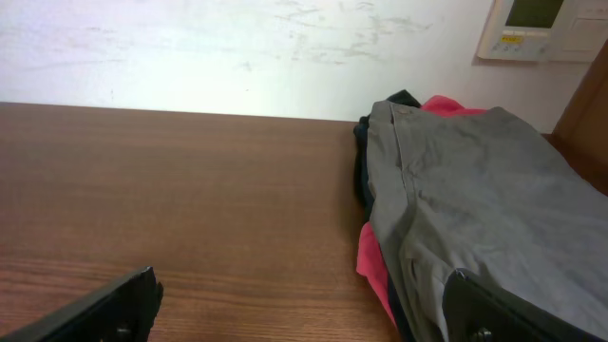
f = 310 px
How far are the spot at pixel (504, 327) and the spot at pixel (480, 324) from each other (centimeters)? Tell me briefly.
About 1.0 cm apart.

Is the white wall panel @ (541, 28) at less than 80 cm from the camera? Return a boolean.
True

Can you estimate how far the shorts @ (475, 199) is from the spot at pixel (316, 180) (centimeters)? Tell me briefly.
Straight line: 20.8 cm.

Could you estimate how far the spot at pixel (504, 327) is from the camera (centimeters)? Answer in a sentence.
I'd say 6.8 cm.

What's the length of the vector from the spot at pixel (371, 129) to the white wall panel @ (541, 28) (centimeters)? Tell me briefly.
Roughly 38.6 cm in a straight line.

